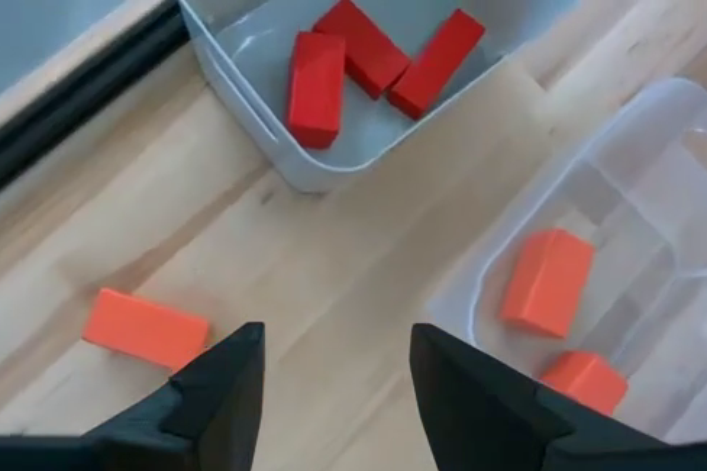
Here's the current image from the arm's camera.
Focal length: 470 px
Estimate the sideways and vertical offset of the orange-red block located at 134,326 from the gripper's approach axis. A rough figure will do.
It's 10 centimeters to the left and 6 centimeters down in the gripper's frame.
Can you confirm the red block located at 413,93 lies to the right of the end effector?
yes
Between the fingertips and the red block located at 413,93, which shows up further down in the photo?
The fingertips are further down in the photo.
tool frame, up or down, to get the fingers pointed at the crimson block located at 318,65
In gripper coordinates, pointing straight at the crimson block located at 318,65 requires the gripper to move up.
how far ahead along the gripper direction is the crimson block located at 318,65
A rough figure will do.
About 20 centimeters along the axis.
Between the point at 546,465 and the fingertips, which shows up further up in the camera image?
The fingertips are further up in the camera image.
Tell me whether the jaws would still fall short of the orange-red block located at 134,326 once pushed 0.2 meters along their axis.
no
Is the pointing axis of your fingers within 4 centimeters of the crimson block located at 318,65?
no
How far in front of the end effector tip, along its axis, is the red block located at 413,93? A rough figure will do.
The red block located at 413,93 is 22 centimeters ahead.
